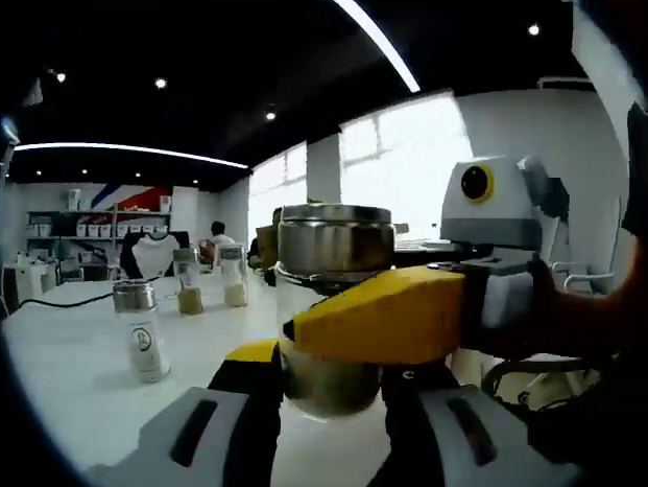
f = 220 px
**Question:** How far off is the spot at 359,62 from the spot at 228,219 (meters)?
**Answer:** roughly 4.38 m

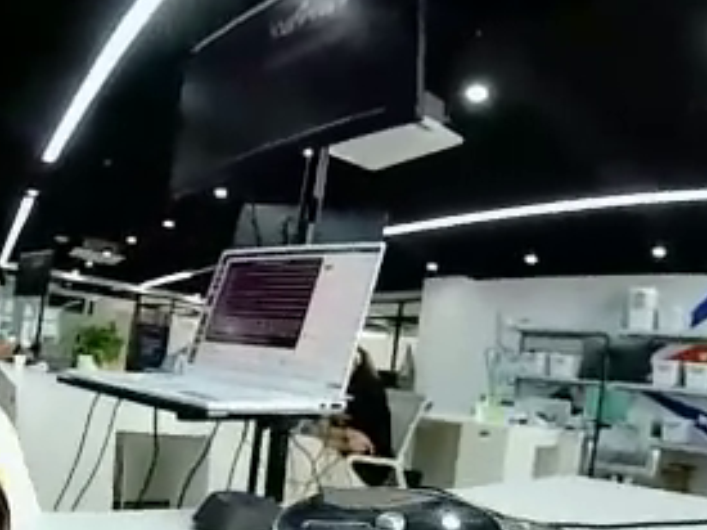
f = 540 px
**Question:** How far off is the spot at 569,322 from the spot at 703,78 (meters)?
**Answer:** roughly 3.28 m

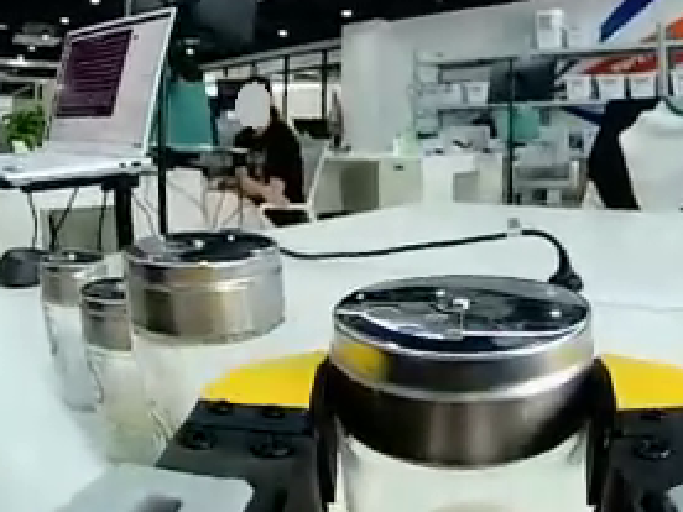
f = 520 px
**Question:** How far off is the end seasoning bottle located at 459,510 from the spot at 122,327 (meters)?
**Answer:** roughly 0.17 m

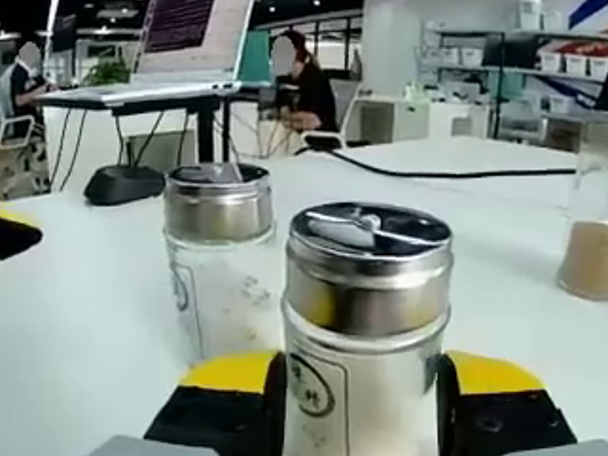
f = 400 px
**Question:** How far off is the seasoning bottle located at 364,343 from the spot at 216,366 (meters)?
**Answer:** roughly 0.04 m

